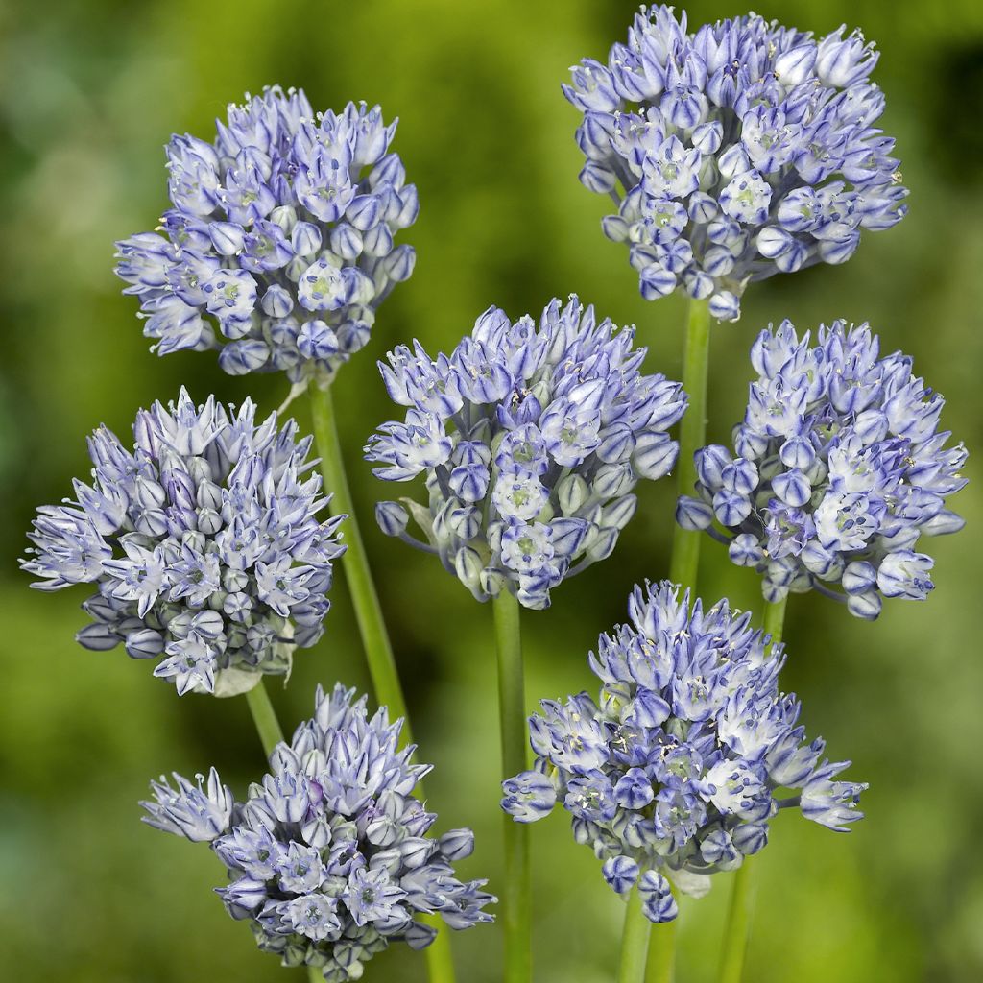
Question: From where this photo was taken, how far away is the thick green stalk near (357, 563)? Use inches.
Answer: 10.1in

